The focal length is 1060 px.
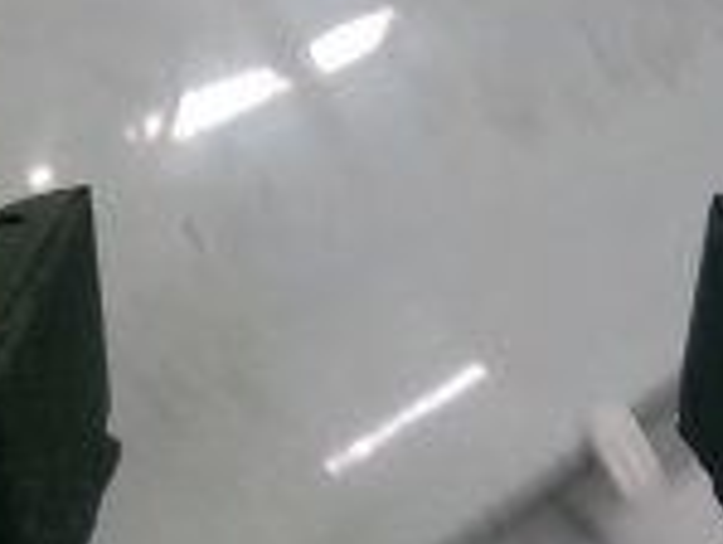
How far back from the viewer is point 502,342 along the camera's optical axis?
8.71 inches

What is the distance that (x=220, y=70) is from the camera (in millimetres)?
203

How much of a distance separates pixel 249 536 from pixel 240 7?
3.95 inches

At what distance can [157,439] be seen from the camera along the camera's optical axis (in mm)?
186

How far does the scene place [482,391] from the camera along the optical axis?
21.7cm

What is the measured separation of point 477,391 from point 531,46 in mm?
77

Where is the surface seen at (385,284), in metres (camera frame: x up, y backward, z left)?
(-0.003, -0.211, -0.005)

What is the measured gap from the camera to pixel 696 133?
0.833 ft

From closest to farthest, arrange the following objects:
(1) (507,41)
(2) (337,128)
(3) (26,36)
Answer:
(3) (26,36)
(2) (337,128)
(1) (507,41)

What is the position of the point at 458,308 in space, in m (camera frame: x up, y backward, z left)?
(-0.008, -0.218, -0.020)

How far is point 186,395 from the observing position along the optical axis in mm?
189

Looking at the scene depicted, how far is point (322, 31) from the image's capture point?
214 mm

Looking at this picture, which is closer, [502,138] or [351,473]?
[351,473]

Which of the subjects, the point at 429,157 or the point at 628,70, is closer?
the point at 429,157

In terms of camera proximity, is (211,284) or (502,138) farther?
(502,138)

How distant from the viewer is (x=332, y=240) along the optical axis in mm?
208

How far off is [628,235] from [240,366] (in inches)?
3.84

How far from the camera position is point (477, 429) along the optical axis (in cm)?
21.5

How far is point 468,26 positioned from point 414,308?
0.205 ft

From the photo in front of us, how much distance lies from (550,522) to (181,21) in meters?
0.140

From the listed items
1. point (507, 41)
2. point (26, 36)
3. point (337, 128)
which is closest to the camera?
point (26, 36)

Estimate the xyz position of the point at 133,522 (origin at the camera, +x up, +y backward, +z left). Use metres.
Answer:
(-0.044, -0.181, 0.040)

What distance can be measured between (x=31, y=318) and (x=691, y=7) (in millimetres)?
212
